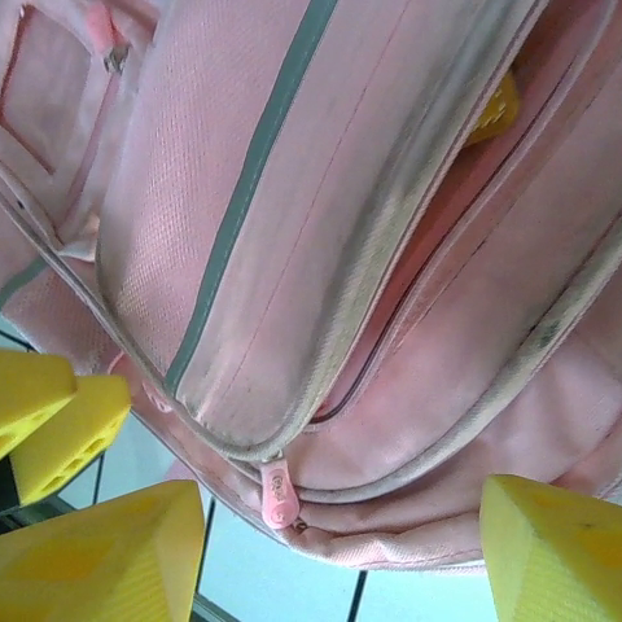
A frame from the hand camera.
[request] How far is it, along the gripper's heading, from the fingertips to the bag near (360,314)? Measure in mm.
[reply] 49 millimeters
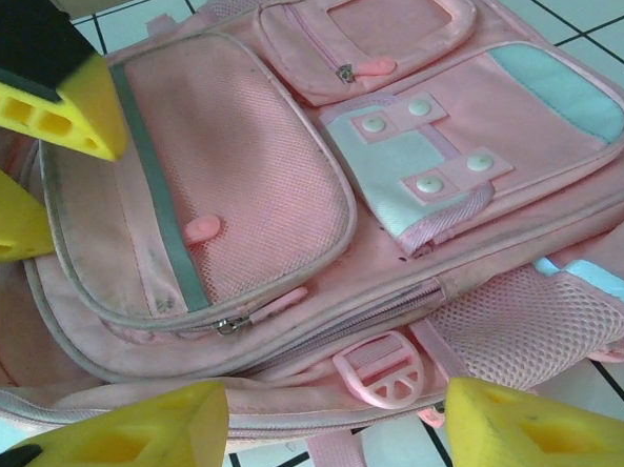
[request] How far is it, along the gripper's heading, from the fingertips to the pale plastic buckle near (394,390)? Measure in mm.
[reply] 60 millimeters
